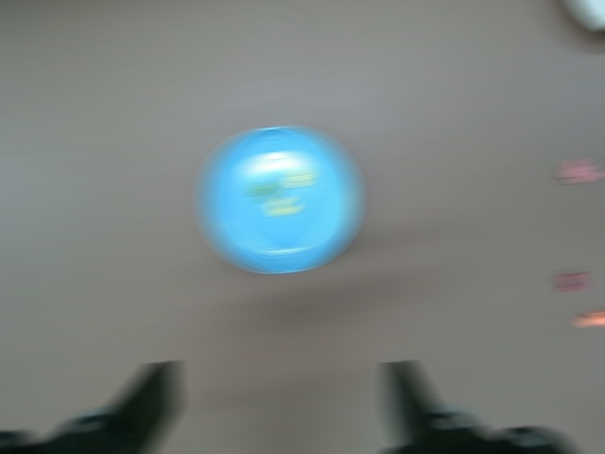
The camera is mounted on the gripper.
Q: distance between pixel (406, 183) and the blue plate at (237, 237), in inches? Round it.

10

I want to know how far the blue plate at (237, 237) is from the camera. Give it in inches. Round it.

20

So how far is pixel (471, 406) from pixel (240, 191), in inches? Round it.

19

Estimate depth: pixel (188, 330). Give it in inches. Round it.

22

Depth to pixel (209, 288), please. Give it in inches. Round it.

21

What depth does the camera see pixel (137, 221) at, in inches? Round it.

21

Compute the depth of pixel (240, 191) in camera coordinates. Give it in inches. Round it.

20

